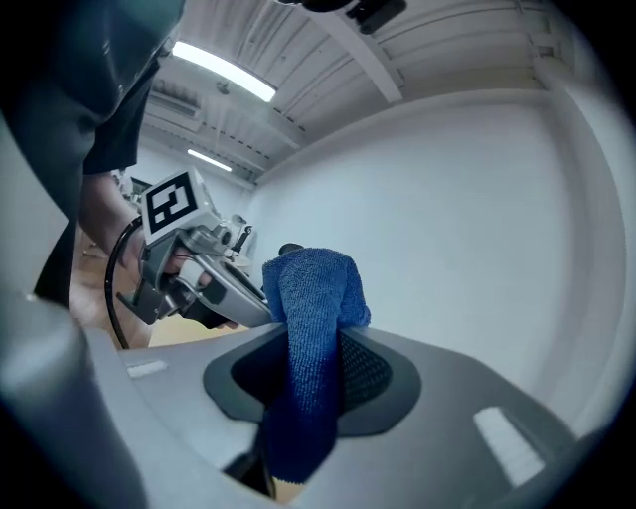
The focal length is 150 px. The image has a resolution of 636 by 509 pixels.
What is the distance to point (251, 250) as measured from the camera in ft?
9.15

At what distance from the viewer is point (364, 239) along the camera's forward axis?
1.02 m

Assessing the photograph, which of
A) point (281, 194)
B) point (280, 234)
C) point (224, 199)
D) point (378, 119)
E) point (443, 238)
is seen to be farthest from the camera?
point (224, 199)

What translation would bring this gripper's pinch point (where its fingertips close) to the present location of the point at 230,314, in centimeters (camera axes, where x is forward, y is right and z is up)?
(2.4, -8.0, -1.1)

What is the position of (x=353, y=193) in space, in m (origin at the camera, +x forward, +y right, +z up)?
(1.196, 0.300, 0.481)

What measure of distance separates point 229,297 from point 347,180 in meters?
1.39

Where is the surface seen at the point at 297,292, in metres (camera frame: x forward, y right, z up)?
(0.097, -0.013, -0.028)

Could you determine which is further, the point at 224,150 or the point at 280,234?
the point at 224,150

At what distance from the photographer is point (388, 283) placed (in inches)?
32.16

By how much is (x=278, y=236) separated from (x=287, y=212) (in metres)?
0.35

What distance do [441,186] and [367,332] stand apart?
100.2 centimetres

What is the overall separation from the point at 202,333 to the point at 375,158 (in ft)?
5.06

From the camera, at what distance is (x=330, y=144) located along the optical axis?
1.68 meters

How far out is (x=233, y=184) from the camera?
3.46 m

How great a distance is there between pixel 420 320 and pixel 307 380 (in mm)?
809

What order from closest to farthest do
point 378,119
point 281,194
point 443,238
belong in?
1. point 443,238
2. point 378,119
3. point 281,194

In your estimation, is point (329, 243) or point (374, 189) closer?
point (374, 189)

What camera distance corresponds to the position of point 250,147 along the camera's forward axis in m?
2.74

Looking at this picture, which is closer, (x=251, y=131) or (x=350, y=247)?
(x=350, y=247)

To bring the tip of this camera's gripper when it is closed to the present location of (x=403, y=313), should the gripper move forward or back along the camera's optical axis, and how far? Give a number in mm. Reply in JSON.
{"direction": "forward", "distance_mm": 596}

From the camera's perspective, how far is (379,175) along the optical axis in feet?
3.40

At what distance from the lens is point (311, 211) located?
1572mm

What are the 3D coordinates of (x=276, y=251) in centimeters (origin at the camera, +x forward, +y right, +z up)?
(195.0, -54.5, -0.7)

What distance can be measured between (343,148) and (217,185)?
11.133 ft

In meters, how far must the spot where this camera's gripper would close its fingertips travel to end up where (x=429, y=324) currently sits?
0.80

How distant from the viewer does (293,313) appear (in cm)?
9.3

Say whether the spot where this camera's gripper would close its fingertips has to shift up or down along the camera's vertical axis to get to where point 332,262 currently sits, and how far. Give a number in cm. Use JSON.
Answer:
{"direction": "up", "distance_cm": 4.4}
